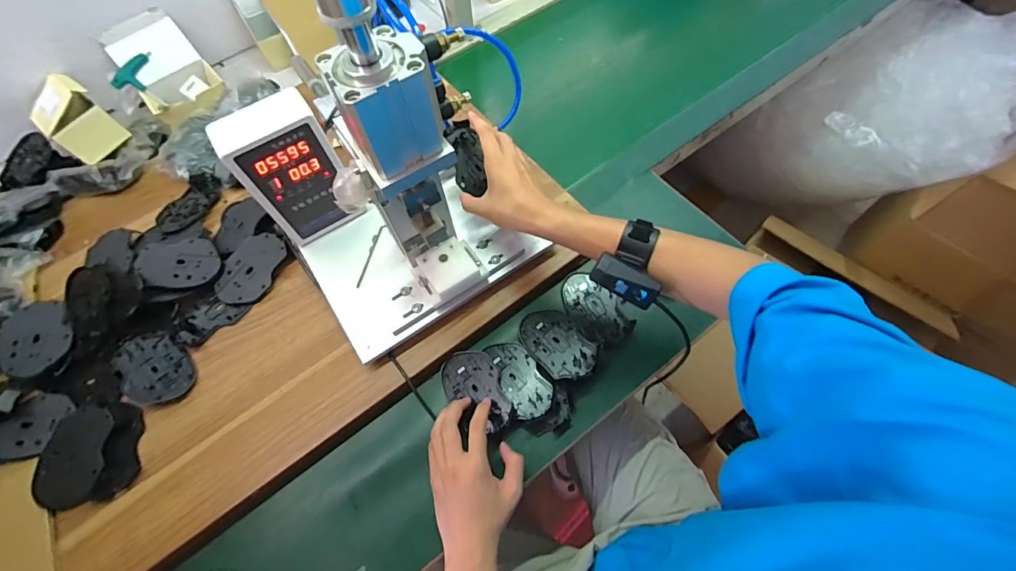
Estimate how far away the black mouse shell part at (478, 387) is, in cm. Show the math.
Edge pixels: (457, 352), (491, 447)
Actual size ≈ 12.8 cm
Size in pixels = √((491 − 457)² + (447 − 352)²) = 101 px
Focal length ≈ 440 px
Distance from the camera = focal length × actual size ÷ size in pixels = 440 × 12.8 ÷ 101 = 55.8 cm
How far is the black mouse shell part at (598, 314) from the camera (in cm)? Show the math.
Edge pixels: (567, 277), (624, 340)
Actual size ≈ 11.7 cm
Size in pixels = √((624 − 567)² + (340 − 277)²) = 85 px
Distance from the camera = focal length × actual size ÷ size in pixels = 440 × 11.7 ÷ 85 = 60.6 cm
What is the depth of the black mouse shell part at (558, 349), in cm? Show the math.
Edge pixels: (528, 314), (588, 375)
Actual size ≈ 11.3 cm
Size in pixels = √((588 − 528)² + (375 − 314)²) = 86 px
Distance from the camera = focal length × actual size ÷ size in pixels = 440 × 11.3 ÷ 86 = 57.8 cm
